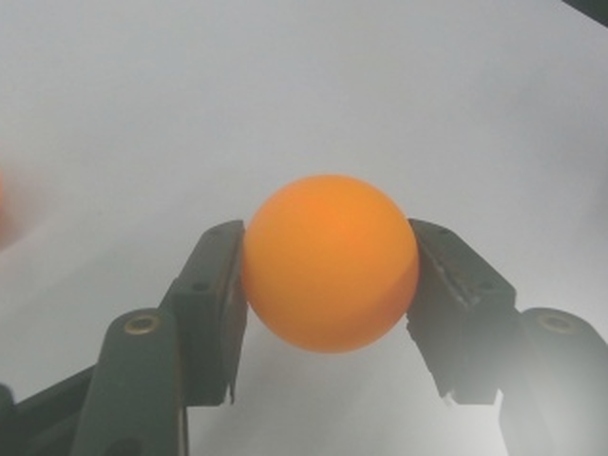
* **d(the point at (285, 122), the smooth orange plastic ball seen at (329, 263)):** 14.9 cm
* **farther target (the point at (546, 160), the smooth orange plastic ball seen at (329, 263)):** the point at (546, 160)
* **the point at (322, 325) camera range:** 7.8 cm
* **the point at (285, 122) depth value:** 20.8 cm
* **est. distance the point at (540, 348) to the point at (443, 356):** 1.9 cm
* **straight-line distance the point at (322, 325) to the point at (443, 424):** 10.1 cm
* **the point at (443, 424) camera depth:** 15.1 cm
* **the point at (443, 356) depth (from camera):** 7.7 cm
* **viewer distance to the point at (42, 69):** 18.3 cm
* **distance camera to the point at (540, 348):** 6.2 cm
